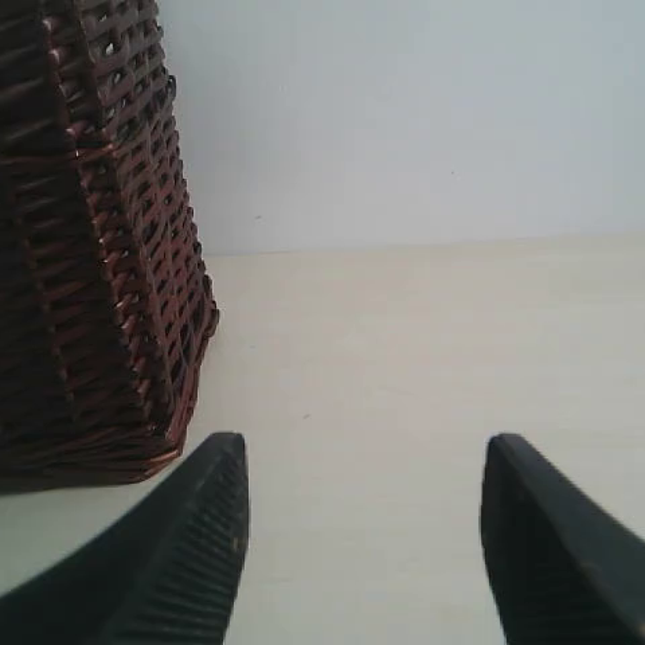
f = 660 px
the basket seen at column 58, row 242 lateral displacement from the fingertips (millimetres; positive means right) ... -157
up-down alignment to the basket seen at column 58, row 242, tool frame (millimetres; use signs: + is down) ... 21
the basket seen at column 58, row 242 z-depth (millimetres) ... 345
